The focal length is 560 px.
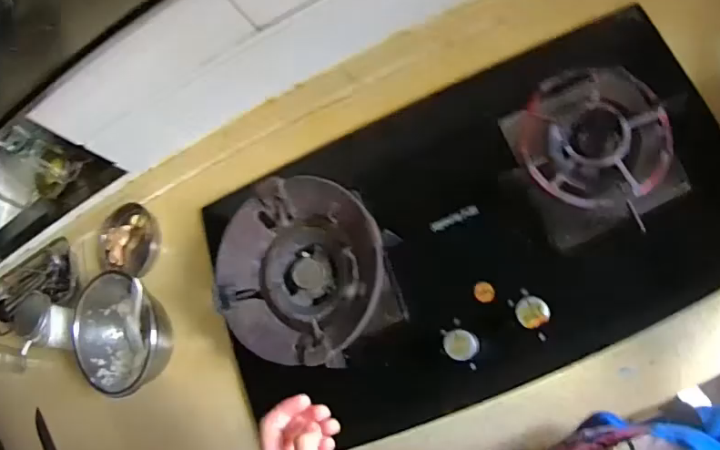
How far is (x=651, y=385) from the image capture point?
23.07 inches

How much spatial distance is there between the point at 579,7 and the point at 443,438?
62.6 cm

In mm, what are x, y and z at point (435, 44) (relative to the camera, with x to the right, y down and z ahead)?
(103, -255, 763)

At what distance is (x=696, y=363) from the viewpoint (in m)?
0.57

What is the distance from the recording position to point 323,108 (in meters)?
0.84

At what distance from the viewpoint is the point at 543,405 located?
2.083ft

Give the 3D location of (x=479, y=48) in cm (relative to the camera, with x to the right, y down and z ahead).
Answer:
(16.7, -25.3, 76.4)

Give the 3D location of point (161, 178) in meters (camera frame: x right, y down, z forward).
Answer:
(-0.341, -0.071, 0.910)

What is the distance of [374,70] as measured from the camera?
0.80 meters

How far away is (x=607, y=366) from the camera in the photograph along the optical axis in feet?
2.05

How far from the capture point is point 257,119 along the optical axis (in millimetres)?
847

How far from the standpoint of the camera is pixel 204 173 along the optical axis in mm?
894

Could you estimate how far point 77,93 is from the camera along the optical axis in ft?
2.24
